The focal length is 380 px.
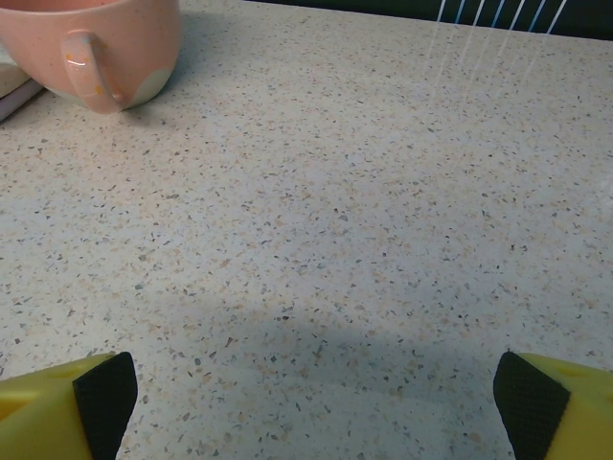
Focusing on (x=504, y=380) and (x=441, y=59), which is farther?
(x=441, y=59)

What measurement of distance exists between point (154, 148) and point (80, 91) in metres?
0.057

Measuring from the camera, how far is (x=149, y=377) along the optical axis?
15.9 cm

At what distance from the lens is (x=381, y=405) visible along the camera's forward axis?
15.4 cm

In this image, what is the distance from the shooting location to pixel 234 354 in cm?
16.6

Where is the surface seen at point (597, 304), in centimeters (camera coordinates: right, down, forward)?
(14.4, 3.5, 18.5)

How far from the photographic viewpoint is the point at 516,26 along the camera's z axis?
37.8 cm

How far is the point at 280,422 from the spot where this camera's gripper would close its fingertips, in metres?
0.071

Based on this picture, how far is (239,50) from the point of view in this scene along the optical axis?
332 mm

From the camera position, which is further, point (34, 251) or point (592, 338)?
point (34, 251)

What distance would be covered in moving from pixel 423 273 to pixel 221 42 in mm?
280

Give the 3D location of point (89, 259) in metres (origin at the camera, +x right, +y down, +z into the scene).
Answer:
(-0.114, 0.013, 0.194)

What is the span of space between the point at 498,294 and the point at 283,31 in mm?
305

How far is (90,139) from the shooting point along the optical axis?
0.252 m

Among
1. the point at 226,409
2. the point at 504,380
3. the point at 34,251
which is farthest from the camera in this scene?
the point at 34,251

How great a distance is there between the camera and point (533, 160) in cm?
25.1

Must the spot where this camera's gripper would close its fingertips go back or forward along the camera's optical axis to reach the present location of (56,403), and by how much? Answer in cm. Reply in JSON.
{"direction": "back", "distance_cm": 2.6}

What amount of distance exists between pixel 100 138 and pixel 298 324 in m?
0.190

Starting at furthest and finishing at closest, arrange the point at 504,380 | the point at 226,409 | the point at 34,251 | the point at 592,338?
the point at 34,251 → the point at 592,338 → the point at 226,409 → the point at 504,380

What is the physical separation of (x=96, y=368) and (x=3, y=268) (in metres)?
0.155

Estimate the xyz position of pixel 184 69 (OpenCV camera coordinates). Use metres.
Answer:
(-0.102, -0.136, 0.309)

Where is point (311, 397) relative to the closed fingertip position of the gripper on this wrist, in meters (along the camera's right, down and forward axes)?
(0.000, 0.033, 0.063)

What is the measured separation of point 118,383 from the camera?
87 millimetres

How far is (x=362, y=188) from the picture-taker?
0.755 feet

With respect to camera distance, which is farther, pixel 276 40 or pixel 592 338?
pixel 276 40

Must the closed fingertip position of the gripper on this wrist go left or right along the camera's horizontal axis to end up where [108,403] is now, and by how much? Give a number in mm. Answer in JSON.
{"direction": "left", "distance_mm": 46}

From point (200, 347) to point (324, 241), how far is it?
0.082 metres
